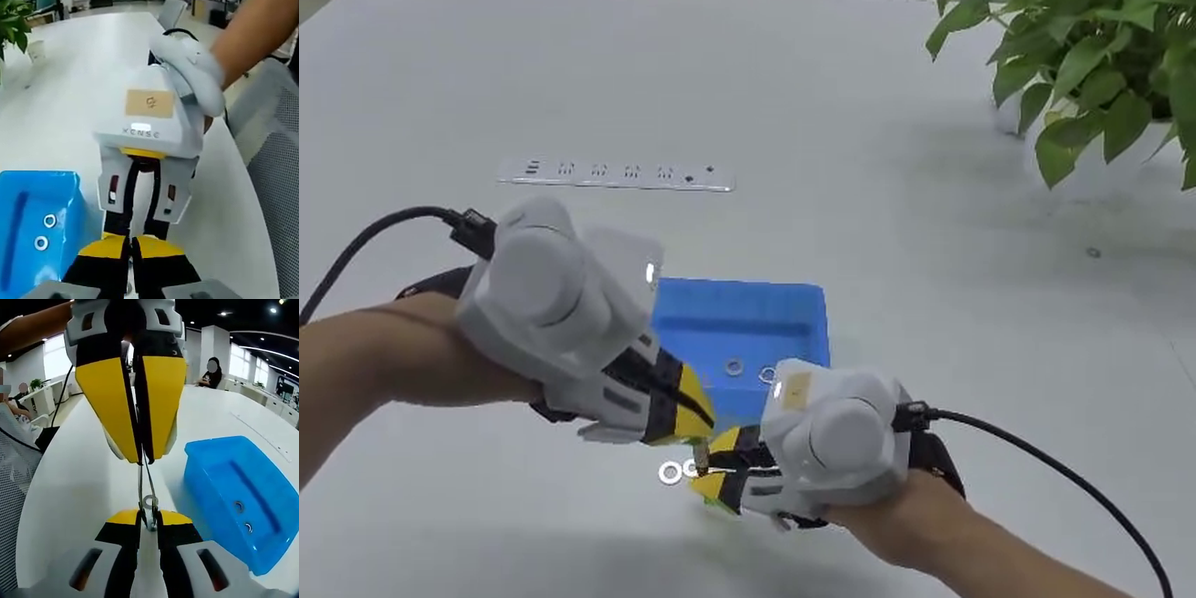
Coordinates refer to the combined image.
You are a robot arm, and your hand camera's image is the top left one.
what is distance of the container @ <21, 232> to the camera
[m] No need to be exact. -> 0.20 metres
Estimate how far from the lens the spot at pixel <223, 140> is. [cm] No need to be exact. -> 33 centimetres
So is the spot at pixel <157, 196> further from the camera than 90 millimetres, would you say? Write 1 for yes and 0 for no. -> 1
